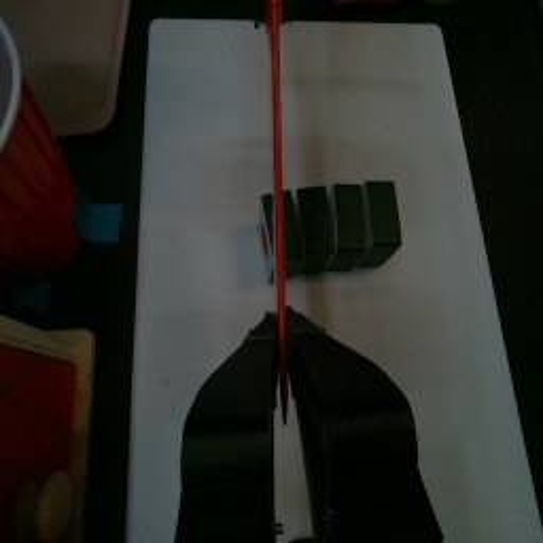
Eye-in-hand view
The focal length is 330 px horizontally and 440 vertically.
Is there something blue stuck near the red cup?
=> Yes
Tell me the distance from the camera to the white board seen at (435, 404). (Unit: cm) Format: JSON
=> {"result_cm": 20.8}
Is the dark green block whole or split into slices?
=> Split into slices
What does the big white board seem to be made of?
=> Plastic
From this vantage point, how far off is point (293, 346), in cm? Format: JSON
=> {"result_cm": 10.9}
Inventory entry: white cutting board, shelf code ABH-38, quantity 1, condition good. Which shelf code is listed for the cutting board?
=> ABH-38
